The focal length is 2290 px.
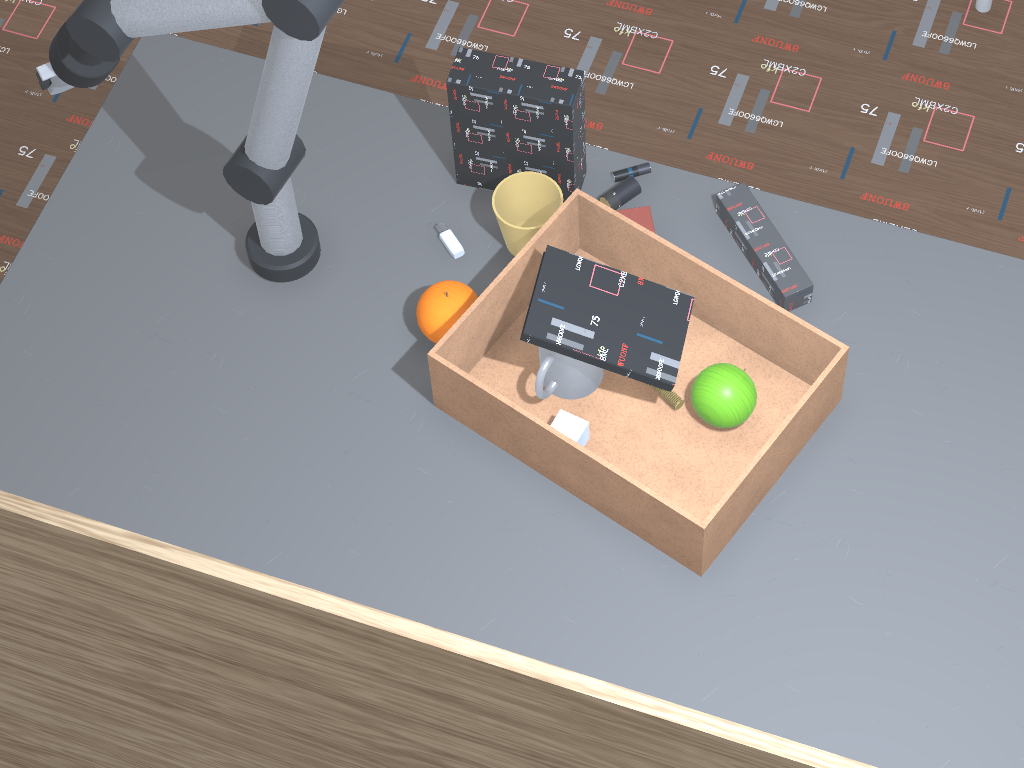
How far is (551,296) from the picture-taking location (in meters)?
2.73

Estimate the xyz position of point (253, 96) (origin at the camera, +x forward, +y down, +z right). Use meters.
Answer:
(3.098, -0.388, -0.349)

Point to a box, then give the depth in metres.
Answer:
(516, 120), 2.854 metres

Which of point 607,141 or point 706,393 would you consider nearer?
point 706,393

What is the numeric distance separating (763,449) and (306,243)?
0.67 meters

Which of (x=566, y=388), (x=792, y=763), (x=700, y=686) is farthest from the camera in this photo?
(x=566, y=388)

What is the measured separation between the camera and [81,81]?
2746 millimetres

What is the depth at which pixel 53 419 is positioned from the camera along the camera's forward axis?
9.329 ft

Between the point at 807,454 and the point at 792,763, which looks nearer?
the point at 792,763

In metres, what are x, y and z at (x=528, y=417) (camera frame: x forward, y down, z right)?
(2.677, 0.039, 0.019)

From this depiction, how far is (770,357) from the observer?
9.295ft

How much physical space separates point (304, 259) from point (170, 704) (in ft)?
1.91

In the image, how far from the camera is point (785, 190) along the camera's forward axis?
396.6cm

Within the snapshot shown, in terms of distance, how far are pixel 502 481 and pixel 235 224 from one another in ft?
1.72

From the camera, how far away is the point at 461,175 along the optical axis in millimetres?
2987

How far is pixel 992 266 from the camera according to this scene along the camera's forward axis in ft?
9.53

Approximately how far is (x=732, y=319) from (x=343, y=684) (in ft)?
2.20

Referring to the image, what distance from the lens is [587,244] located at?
2.92 meters
